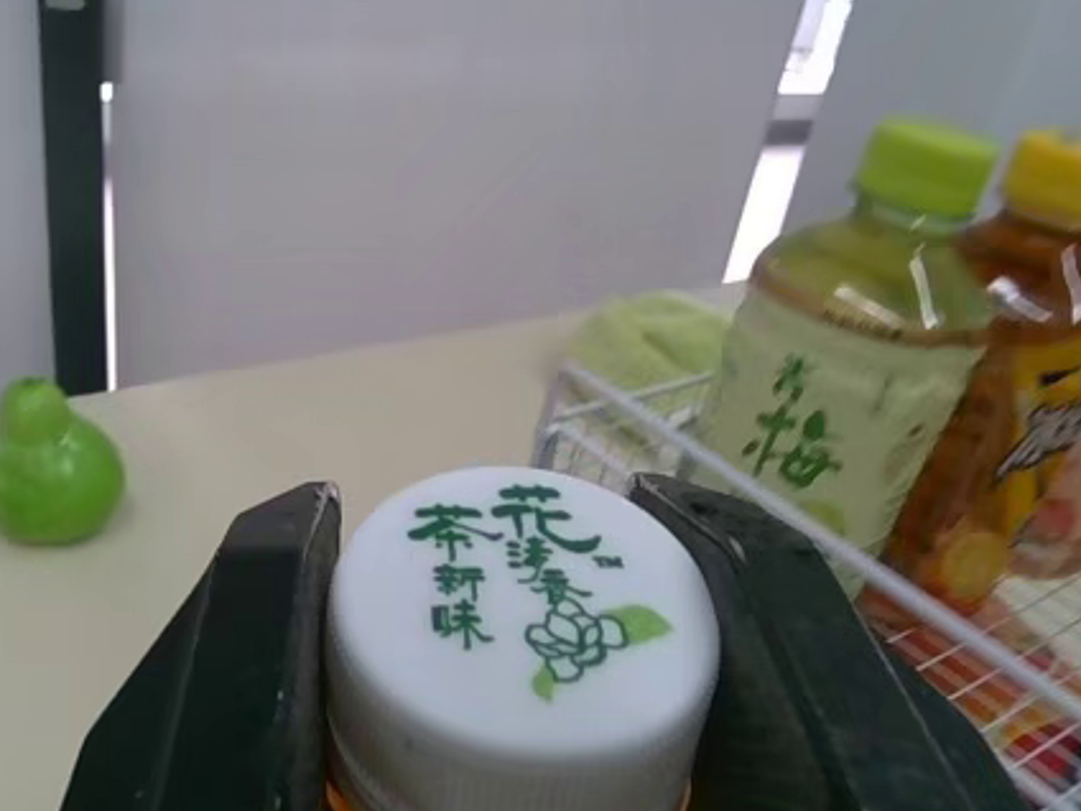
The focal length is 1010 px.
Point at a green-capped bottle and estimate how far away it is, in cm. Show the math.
Position in the image: (857, 335)
Edges: (757, 260), (969, 366)
Span in pixels = √((969 - 757)² + (366 - 260)²) = 237 px
Physical span ≈ 6.0 cm
Distance = focal length · physical span / span in pixels = 1010 · 6.0 / 237 = 25.6 cm
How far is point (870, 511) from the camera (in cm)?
27.7
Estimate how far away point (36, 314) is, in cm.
77.4
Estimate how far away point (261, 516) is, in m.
0.088
